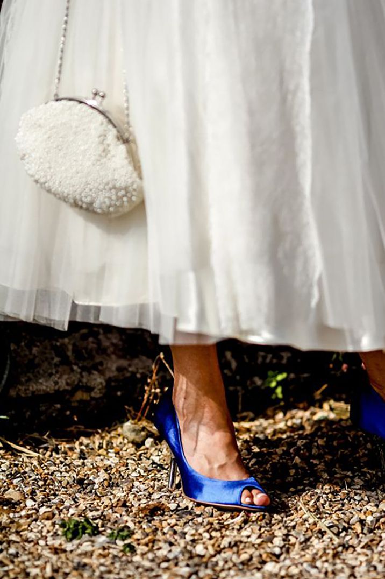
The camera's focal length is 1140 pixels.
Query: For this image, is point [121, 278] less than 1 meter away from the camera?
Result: No
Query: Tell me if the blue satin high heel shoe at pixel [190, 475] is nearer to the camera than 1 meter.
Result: No
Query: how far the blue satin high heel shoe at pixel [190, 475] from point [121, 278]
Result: 0.30 meters
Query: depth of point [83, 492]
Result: 1.61 meters
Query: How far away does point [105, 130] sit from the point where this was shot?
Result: 1.38 meters
